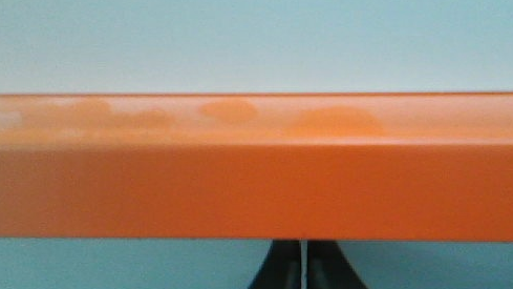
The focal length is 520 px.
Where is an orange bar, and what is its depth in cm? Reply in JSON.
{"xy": [367, 166], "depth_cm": 8.1}
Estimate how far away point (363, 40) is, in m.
0.09
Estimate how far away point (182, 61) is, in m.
0.09
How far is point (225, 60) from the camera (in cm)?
9.1
